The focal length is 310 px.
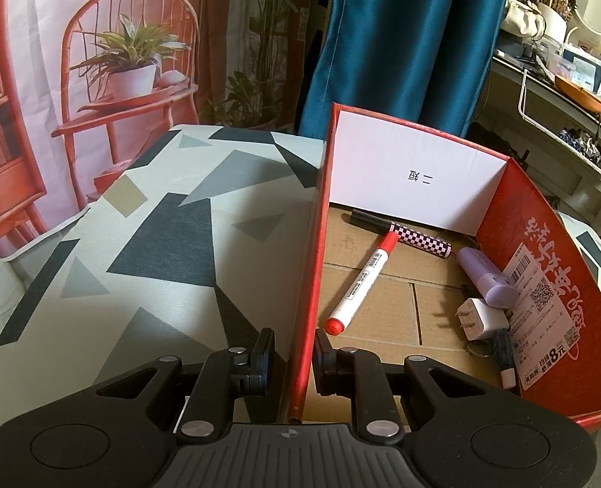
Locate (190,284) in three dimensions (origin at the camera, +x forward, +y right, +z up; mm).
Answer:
(276, -102, -37)

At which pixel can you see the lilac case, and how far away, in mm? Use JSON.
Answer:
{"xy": [484, 276], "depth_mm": 279}

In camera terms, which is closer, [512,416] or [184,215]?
[512,416]

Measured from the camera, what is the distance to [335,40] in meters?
0.42

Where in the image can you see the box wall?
[315, 273]

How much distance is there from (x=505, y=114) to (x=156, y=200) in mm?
1262

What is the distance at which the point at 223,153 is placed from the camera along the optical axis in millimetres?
461

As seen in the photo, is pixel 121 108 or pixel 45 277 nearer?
pixel 45 277

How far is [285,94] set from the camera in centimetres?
119.8

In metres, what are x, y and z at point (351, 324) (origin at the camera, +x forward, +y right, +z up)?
(0.265, 0.044, -0.069)

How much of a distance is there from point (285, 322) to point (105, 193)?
29.6cm

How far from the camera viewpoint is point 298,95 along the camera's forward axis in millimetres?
1257

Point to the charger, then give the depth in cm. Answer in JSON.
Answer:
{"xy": [483, 321], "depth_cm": 24.9}

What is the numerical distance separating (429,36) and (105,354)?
58.5 centimetres

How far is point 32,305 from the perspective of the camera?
22.1 centimetres

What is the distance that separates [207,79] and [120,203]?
0.73 m

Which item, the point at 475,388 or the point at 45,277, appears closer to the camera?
the point at 475,388

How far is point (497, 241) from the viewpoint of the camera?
32.0cm

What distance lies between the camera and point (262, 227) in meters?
0.35

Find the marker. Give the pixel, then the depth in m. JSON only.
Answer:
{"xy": [362, 279], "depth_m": 0.286}

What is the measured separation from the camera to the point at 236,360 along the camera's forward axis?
98 mm
